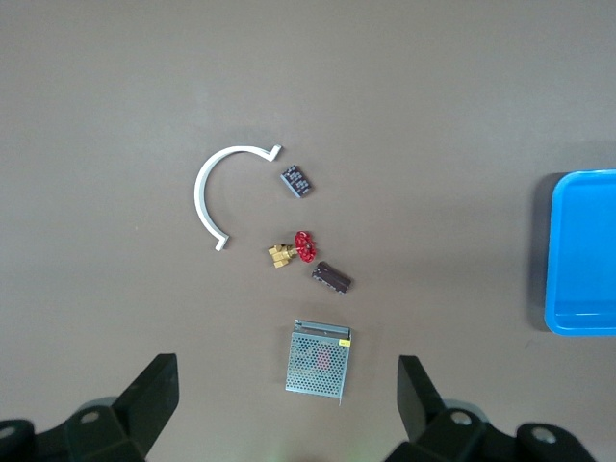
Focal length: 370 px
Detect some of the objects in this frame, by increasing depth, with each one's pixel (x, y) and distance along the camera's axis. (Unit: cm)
1. blue terminal block: [293, 176], 58.8 cm
2. brass valve: [304, 246], 59.0 cm
3. white curved handle: [203, 174], 60.7 cm
4. blue plastic tray: [580, 291], 61.0 cm
5. metal power supply: [319, 352], 63.1 cm

